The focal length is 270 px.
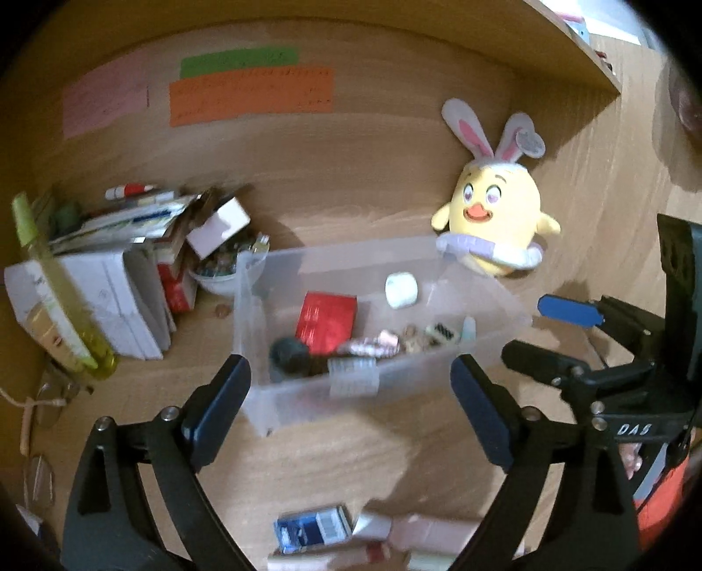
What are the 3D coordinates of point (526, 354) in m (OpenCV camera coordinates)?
(0.098, 0.039, 0.124)

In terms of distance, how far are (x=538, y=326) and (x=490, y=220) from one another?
0.543ft

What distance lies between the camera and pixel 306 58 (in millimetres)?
241

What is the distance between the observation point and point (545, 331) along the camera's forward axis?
305mm

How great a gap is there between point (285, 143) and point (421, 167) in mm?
212

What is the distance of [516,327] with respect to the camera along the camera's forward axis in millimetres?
211

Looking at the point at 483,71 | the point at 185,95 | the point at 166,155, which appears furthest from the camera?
the point at 483,71

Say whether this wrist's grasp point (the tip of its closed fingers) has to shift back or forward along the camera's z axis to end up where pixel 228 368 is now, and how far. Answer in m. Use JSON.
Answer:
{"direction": "back", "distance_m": 0.036}

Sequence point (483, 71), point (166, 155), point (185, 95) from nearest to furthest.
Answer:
point (185, 95) < point (166, 155) < point (483, 71)

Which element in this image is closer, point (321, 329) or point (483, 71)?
point (321, 329)

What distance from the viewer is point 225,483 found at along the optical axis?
15.4 cm

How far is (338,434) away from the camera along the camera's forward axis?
20.3 cm

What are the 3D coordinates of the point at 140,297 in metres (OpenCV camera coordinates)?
(-0.197, 0.012, 0.197)

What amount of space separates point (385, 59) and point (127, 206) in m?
0.377

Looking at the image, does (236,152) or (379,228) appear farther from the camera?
(379,228)

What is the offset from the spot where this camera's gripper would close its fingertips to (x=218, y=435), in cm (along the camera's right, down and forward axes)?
(-4.4, 1.5, -5.9)

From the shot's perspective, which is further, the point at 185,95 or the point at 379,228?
the point at 379,228

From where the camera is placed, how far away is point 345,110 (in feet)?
0.991

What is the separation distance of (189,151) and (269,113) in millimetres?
112

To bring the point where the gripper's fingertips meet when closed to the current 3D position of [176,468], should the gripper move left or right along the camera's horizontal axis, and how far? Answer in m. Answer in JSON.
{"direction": "left", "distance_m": 0.044}

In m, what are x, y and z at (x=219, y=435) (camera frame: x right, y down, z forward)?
(-0.044, 0.051, 0.073)

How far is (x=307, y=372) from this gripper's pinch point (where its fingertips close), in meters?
0.040

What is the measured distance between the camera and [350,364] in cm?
20.2

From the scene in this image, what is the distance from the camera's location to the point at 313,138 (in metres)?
0.314

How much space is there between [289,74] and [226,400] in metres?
0.342

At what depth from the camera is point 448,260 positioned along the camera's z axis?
339mm

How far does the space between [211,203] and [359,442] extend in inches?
10.93
